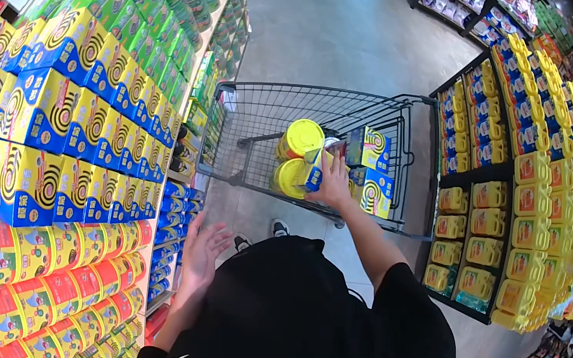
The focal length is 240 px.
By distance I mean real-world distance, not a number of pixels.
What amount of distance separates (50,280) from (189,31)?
90.9cm

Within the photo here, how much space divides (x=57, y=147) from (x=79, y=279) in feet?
1.104

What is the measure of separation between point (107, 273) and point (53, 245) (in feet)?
0.895

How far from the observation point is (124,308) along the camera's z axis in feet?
1.823

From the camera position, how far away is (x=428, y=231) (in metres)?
0.642

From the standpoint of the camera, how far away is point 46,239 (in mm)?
255

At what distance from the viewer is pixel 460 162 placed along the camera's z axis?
124.9cm

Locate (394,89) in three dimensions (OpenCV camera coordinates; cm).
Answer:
(86.7, -69.2, 162.9)

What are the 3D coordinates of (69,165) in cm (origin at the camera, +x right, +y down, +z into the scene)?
(-40.2, -3.1, 30.4)

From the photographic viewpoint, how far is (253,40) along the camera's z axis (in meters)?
1.579

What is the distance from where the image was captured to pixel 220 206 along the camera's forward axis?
4.804 ft

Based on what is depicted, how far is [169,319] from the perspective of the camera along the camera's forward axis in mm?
356

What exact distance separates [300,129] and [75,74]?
0.701m

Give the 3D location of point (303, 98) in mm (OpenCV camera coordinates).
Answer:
(149, -658, 1876)

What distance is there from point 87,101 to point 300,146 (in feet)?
2.161

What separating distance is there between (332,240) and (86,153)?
134.6 centimetres

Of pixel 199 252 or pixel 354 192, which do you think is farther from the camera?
pixel 354 192

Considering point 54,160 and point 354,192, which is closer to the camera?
point 54,160

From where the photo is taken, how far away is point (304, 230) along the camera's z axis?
1443mm

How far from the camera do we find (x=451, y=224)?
122.9cm
